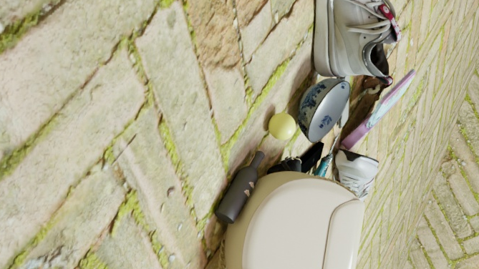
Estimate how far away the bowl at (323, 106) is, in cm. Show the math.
Edge pixels: (300, 129), (348, 82)
Physical size parallel to the image plane ≈ 10.9 cm
Size in pixels = sqrt((348 - 300)^2 + (129 - 82)^2) = 67 px
Focal length ≈ 660 px
Distance = focal length * physical size / size in pixels = 660 * 10.9 / 67 = 107.4 cm
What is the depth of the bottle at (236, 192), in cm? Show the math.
Edge pixels: (261, 151), (221, 222)
Physical size parallel to the image plane ≈ 11.5 cm
Size in pixels = sqrt((261 - 221)^2 + (222 - 151)^2) = 81 px
Distance = focal length * physical size / size in pixels = 660 * 11.5 / 81 = 93.7 cm
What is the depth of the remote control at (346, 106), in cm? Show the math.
Edge pixels: (345, 78), (343, 127)
Physical size parallel to the image plane ≈ 9.4 cm
Size in pixels = sqrt((345 - 343)^2 + (127 - 78)^2) = 49 px
Distance = focal length * physical size / size in pixels = 660 * 9.4 / 49 = 126.6 cm
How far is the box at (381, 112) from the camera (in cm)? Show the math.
Edge pixels: (415, 72), (343, 149)
Physical size parallel to the image plane ≈ 22.1 cm
Size in pixels = sqrt((415 - 343)^2 + (149 - 72)^2) = 105 px
Distance = focal length * physical size / size in pixels = 660 * 22.1 / 105 = 138.9 cm
